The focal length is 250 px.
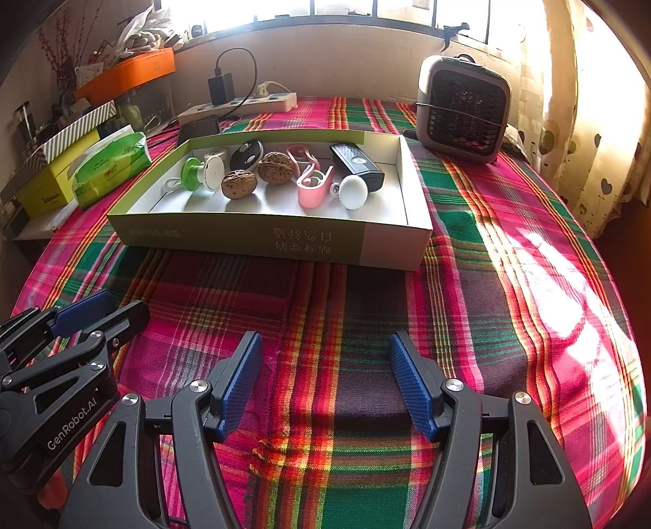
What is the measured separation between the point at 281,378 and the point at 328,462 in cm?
4.7

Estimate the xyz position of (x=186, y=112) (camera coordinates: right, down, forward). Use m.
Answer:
(-0.301, -0.350, 0.403)

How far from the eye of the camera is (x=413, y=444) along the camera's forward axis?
0.297ft

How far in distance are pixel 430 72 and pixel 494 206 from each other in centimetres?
17.2

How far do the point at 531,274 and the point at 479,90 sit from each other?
0.705 feet

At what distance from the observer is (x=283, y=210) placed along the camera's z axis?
19.0 centimetres

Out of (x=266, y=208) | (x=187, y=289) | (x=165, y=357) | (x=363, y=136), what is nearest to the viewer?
(x=165, y=357)

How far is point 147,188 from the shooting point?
0.619 feet

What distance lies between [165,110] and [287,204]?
0.60 m

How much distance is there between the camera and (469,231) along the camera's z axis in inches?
7.00

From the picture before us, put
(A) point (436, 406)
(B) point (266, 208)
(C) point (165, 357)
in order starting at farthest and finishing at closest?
(B) point (266, 208)
(C) point (165, 357)
(A) point (436, 406)

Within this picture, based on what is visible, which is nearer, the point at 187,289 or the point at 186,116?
the point at 187,289

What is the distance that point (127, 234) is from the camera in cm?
15.8

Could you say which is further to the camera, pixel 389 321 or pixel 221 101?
pixel 221 101

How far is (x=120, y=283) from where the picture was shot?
150mm

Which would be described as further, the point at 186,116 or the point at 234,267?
the point at 186,116

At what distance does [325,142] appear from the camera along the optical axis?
0.746ft

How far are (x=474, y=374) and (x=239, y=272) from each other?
0.15 meters

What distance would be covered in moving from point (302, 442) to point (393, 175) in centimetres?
22.7

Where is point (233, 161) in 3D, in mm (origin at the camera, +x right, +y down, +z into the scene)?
(-93, -115, 227)

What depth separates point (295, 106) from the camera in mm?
404

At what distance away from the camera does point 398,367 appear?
101 millimetres

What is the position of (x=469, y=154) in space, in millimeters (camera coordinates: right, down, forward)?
(184, -151, 251)
